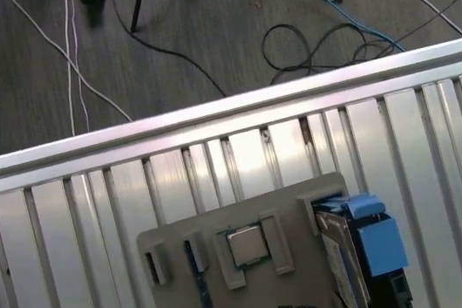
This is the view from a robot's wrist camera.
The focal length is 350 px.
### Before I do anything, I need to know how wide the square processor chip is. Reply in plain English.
It measures about 3.1 centimeters.

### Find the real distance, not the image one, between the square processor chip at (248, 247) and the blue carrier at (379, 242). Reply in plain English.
Approximately 16.3 centimeters.

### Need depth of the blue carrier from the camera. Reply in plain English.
Close to 18.0 centimeters.

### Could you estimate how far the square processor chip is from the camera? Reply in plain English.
It's 32.1 centimeters away.

